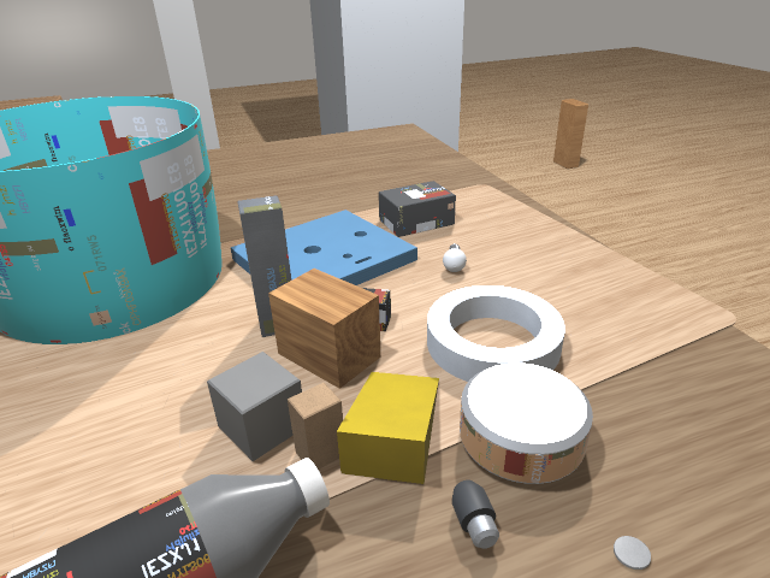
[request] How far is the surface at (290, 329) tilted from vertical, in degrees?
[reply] 0
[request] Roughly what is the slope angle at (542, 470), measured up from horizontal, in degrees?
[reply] 90
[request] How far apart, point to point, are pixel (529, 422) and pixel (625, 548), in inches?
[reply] 3.3
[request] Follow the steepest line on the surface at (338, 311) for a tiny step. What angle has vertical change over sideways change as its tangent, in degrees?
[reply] 0
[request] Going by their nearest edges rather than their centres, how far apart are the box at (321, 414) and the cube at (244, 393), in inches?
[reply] 0.5
